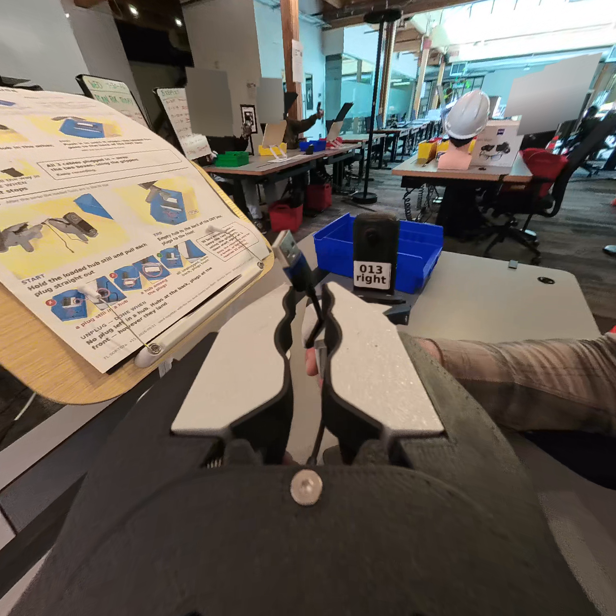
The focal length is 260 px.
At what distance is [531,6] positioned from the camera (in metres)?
4.631

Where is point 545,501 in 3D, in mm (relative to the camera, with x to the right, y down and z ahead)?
(265, 217, 289)

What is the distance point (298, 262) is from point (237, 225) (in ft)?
1.081

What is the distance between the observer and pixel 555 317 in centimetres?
53.3

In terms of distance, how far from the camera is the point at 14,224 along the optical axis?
241 millimetres

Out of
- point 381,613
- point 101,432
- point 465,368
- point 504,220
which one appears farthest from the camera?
point 504,220

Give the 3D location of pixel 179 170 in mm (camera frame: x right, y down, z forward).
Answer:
(-194, -207, 390)

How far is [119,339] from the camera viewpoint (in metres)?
0.251

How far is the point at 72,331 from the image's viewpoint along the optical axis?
235 mm

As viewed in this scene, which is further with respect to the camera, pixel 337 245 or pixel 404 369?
pixel 337 245

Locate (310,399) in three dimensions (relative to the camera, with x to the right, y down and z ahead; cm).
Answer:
(0.4, 14.3, 40.4)

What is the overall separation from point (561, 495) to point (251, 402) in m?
0.420

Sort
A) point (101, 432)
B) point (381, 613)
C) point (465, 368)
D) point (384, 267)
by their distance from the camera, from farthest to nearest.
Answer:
point (101, 432)
point (465, 368)
point (384, 267)
point (381, 613)

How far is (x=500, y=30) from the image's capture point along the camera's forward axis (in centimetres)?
493.8

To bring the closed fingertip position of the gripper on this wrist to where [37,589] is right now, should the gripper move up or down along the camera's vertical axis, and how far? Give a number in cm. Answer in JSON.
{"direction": "down", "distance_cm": 5.5}

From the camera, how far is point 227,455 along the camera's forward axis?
0.187 feet

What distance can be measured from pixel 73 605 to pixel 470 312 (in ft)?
2.132

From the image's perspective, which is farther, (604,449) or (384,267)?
(604,449)

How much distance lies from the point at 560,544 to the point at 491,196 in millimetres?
2537

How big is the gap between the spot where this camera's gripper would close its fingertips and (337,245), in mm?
533

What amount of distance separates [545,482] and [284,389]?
410 millimetres

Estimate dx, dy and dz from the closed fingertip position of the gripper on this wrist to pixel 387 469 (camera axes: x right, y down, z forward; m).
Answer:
(0.015, 0.043, -0.091)

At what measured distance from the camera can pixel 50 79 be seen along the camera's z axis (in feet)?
9.813

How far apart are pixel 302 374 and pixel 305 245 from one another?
0.546 m

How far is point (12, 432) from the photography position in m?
1.147

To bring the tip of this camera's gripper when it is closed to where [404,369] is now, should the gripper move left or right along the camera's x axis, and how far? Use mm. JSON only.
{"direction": "right", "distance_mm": 29}

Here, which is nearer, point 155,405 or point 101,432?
point 155,405
